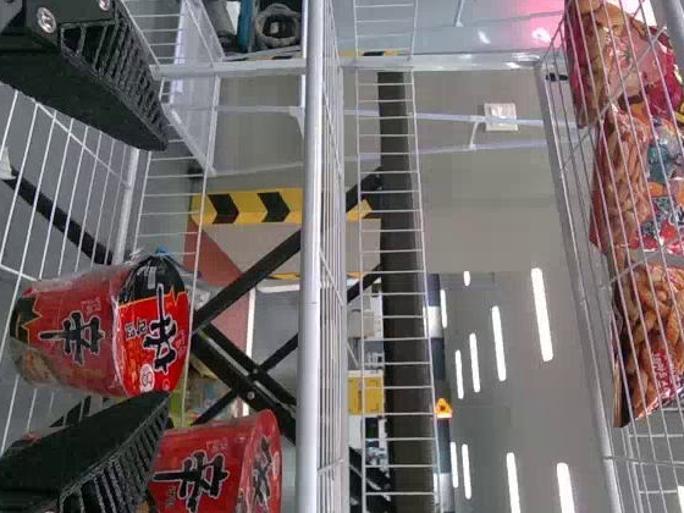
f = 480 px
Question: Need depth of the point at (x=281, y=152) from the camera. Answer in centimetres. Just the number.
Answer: 185.3

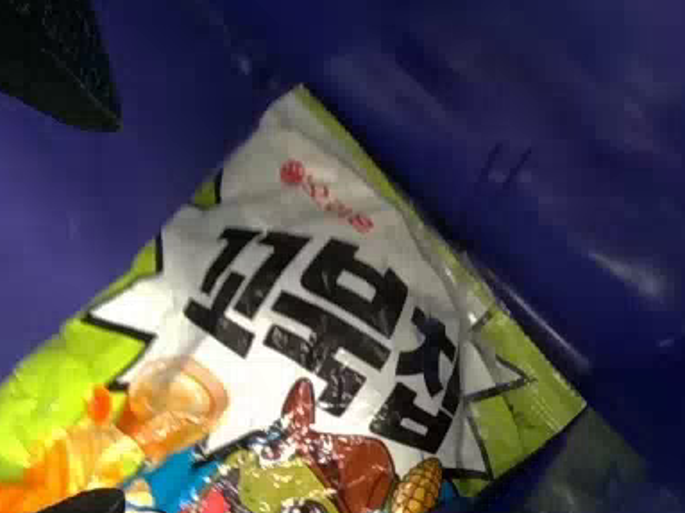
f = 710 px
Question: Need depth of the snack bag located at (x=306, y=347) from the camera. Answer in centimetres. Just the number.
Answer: 23.4

